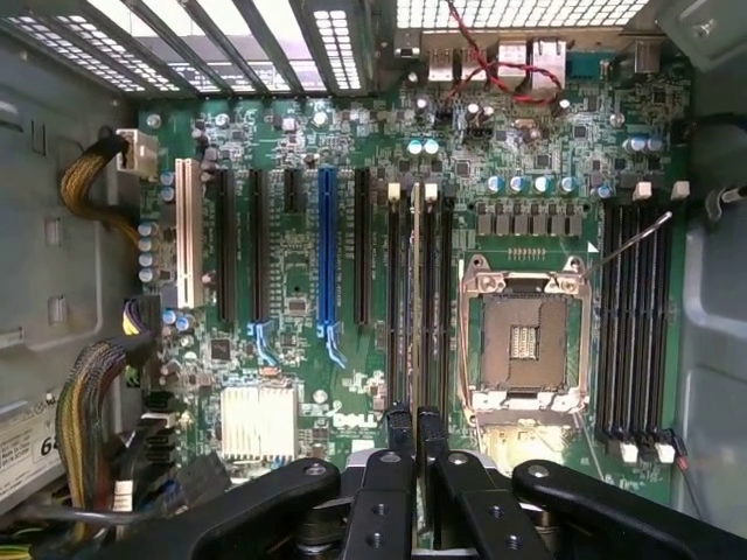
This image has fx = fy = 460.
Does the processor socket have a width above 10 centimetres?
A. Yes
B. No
B
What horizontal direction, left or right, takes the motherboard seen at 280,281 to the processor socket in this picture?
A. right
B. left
A
